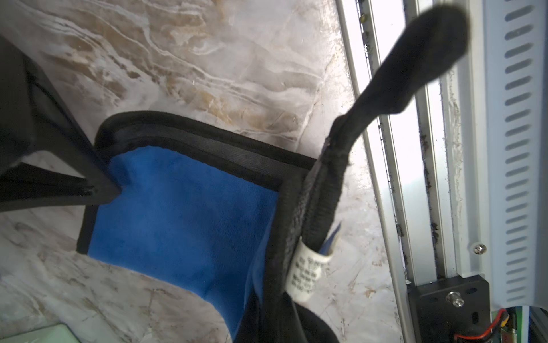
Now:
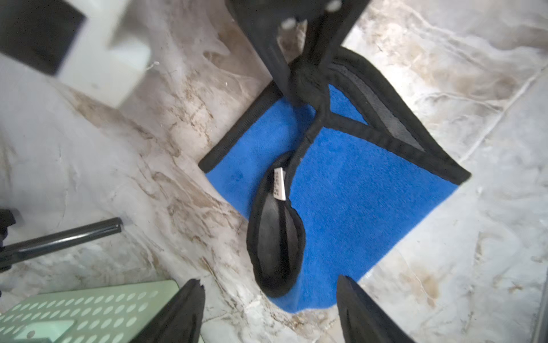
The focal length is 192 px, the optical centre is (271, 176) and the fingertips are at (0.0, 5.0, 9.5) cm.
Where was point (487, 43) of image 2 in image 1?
[262, 87]
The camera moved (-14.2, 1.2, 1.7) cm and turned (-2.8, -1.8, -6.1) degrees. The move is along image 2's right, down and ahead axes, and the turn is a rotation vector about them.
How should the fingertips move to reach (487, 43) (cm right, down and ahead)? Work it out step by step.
In image 1: (262, 87)
Lens distortion: small
With the camera's turn undone = (262, 87) rotated by (2.8, 1.8, 6.1) degrees = (278, 75)
Disparity in x = 278 − 487 = -209 px
Pixels from centre = 278 − 271 = 7 px
Depth = (focal length × move right − pixels from centre × move ahead) / disparity = (192 × (-14.2) − 7 × 1.7) / (-209) = (-2726.4 − 11.9) / (-209) = -2738.3 / (-209) = 13.1 cm
Right of the camera ≈ 14.8 cm
Down from the camera ≈ -8.5 cm
From the fingertips = (right, down, depth) − fingertips = (14.8, -8.5, 13.1) − (0.0, 5.0, 9.5) = (14.8, -13.5, 3.6) cm
Would the fingertips close on that exact spot? no
